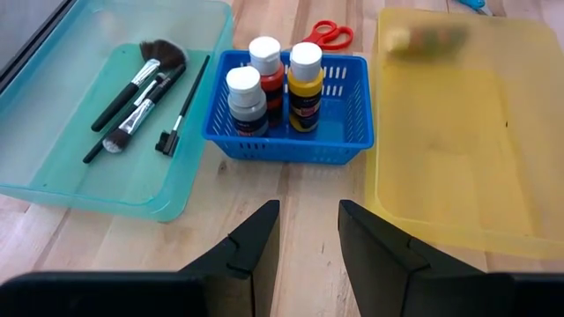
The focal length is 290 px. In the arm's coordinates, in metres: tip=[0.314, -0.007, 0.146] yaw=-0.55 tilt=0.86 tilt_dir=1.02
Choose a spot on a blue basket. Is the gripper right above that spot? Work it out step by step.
Blue basket: at (339, 116)
Spot straight below the gripper: (297, 272)
Offset right in the picture ≈ 0.052 m
Offset up in the picture ≈ 0.170 m
Picture right, in the arm's axes = (cos(yaw), sin(yaw)) = (cos(-0.55), sin(-0.55)) = (0.853, -0.523)
Picture up, in the arm's axes = (-sin(yaw), cos(yaw)) = (0.523, 0.853)
Move = offset right × picture right + offset up × picture up = 0.052 × (0.853, -0.523) + 0.170 × (0.523, 0.853) = (0.133, 0.118) m
New position = tip + move = (0.314, -0.007) + (0.133, 0.118) = (0.447, 0.111) m
Length of the move = √(0.133² + 0.118²) = 0.178 m
Lined up (within 0.02 m)? 0.178 ≥ 0.02, so no
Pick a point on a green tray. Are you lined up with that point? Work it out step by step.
Green tray: at (107, 167)
Spot straight below the gripper: (297, 272)
Offset right in the picture ≈ -0.201 m
Offset up in the picture ≈ 0.104 m
Picture right, in the arm's axes = (cos(yaw), sin(yaw)) = (cos(-0.55), sin(-0.55)) = (0.853, -0.523)
Picture up, in the arm's axes = (-sin(yaw), cos(yaw)) = (0.523, 0.853)
Move = offset right × picture right + offset up × picture up = -0.201 × (0.853, -0.523) + 0.104 × (0.523, 0.853) = (-0.117, 0.194) m
New position = tip + move = (0.314, -0.007) + (-0.117, 0.194) = (0.197, 0.187) m
Length of the move = √((-0.117)² + 0.194²) = 0.227 m
Lined up (within 0.02 m)? 0.227 ≥ 0.02, so no
